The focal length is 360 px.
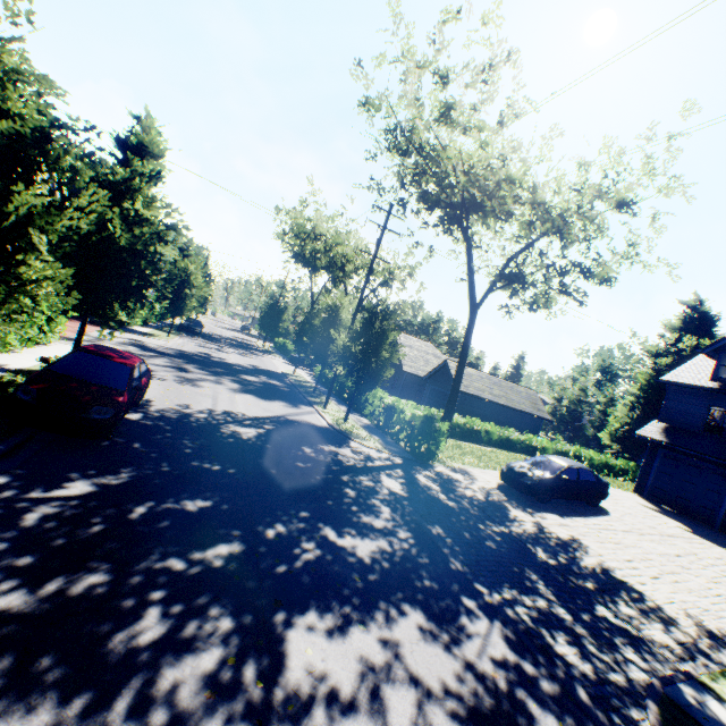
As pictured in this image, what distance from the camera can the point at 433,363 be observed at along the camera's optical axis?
43469mm

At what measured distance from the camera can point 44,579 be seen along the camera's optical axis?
14.3 ft

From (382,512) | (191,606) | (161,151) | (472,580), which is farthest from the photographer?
(161,151)

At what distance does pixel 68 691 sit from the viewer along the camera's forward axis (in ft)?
10.8

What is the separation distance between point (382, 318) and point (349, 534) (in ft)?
38.6

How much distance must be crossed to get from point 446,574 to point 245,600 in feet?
13.8

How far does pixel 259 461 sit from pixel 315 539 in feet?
12.0

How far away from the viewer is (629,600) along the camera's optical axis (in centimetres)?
881

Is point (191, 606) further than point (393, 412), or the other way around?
point (393, 412)

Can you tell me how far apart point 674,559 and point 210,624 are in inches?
573

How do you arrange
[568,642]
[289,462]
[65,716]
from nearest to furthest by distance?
1. [65,716]
2. [568,642]
3. [289,462]

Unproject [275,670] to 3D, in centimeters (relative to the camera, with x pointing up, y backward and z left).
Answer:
(-350, -413, 100)

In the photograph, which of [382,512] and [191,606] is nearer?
[191,606]

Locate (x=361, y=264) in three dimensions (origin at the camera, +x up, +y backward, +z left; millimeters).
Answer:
(8473, -31344, 147)

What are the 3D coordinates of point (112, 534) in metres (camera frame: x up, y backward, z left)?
(-2.57, -5.44, 3.75)

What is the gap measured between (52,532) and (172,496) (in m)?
2.01

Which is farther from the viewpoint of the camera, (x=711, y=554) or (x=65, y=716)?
(x=711, y=554)

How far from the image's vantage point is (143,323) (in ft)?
101

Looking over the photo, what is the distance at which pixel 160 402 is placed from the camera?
12.5 meters

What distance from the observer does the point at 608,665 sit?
6152 millimetres

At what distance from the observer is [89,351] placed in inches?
363

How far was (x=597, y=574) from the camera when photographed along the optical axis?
9734mm

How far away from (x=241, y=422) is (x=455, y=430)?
17.9 m
